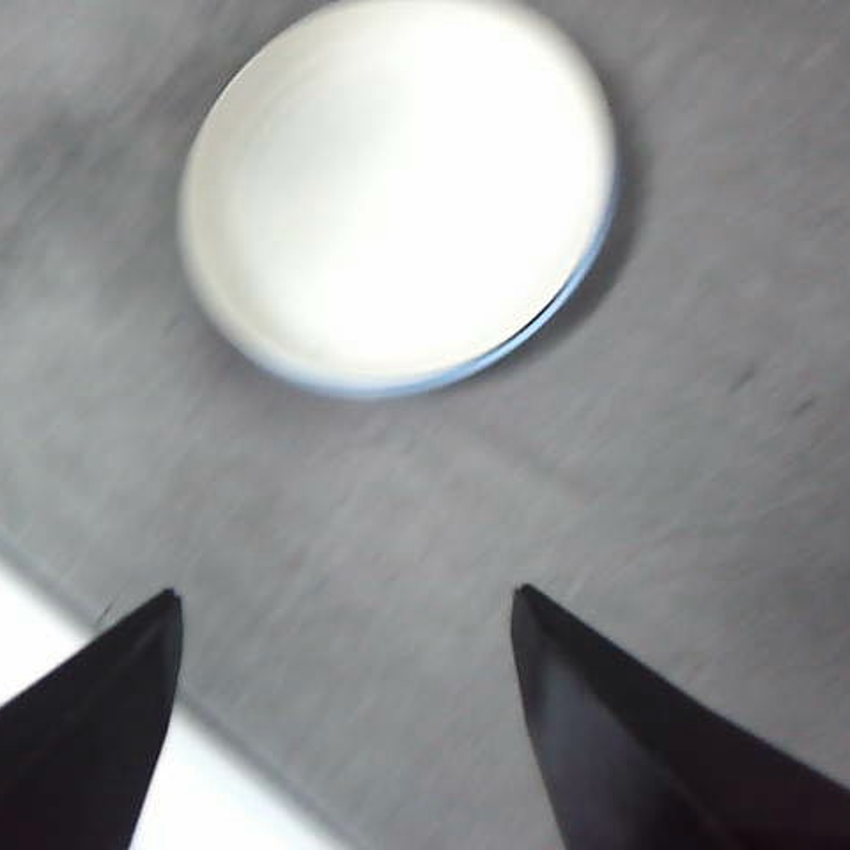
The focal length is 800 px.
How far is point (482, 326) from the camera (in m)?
0.358
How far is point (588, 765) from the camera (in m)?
0.092
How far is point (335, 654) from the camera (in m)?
0.351
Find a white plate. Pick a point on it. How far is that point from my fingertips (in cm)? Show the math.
Where the fingertips would meet: pixel (349, 614), depth ≈ 12.3 cm
White plate: pixel (402, 172), depth ≈ 40.4 cm
Forward = object depth - fingertip depth = 40.4 - 12.3 = 28.1 cm
Right of the fingertips ≈ 2.9 cm
Down from the fingertips ≈ -15.6 cm
Distance = sqrt(forward^2 + right^2 + down^2) = sqrt(28.1^2 + 2.9^2 + (-15.6)^2) = 32.3 cm
